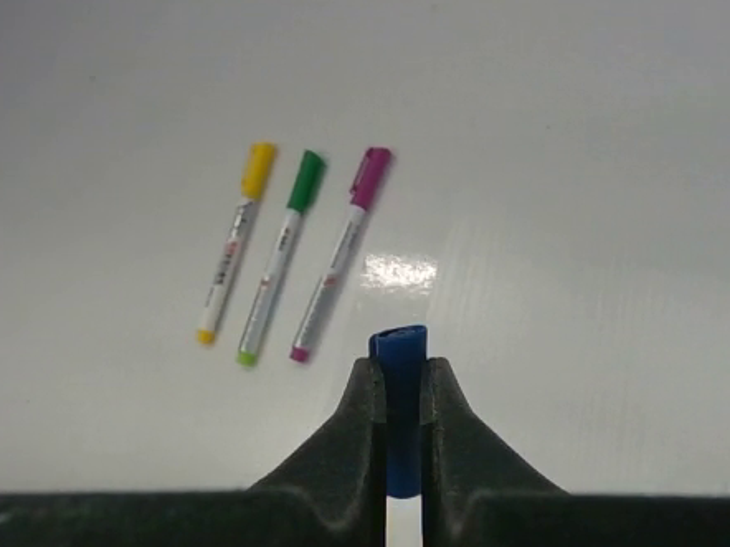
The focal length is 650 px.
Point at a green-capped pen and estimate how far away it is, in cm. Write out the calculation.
Location: (306, 185)
Edges: (243, 363), (316, 156)
Size in the image = √((316 − 243)² + (363 − 156)²) = 219 px
Real size ≈ 14.0 cm
Distance = focal length × real size / size in the image = 650 × 14.0 / 219 = 41.6 cm
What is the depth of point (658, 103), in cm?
35.2
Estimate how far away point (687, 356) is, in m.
0.307
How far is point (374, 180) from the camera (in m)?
0.400
